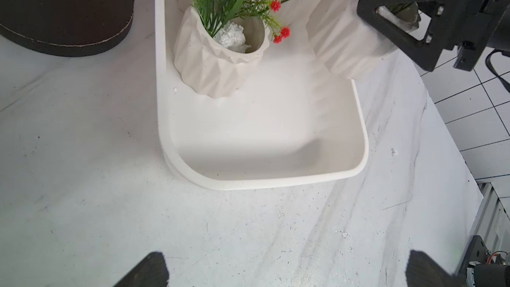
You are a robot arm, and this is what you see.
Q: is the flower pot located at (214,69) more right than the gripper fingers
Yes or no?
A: No.
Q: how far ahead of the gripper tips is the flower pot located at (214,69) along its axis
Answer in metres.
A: 0.190m.
